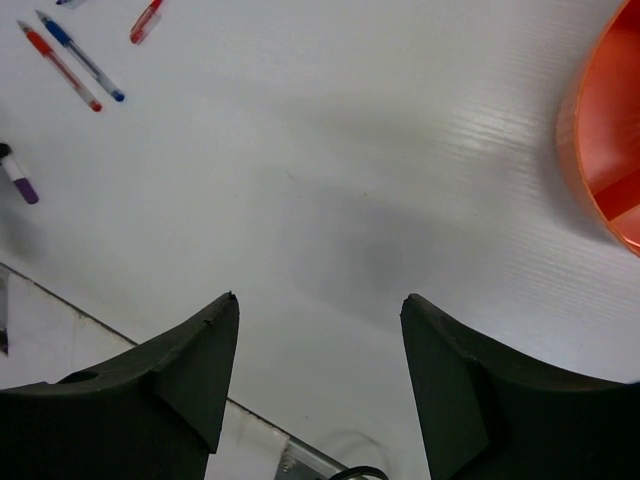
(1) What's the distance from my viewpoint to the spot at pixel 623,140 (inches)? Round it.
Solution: 9 in
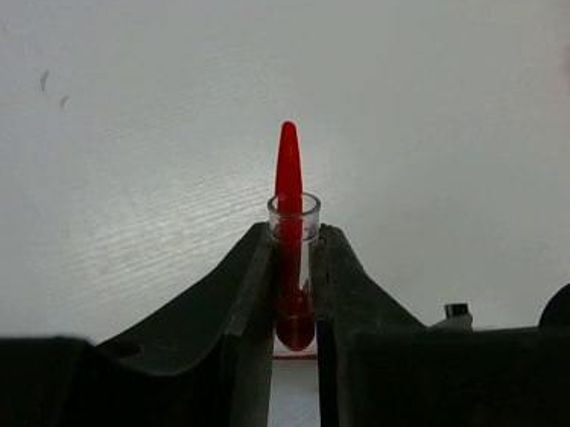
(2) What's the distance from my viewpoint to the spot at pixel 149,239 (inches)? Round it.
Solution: 15 in
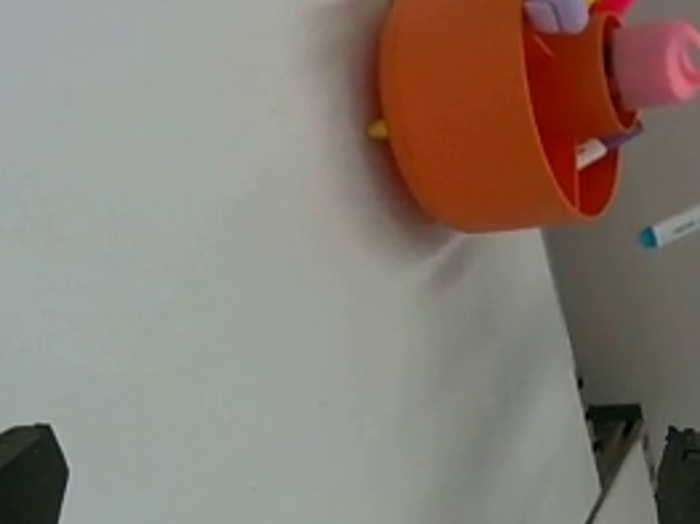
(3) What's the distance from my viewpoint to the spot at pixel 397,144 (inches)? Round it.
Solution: 21 in
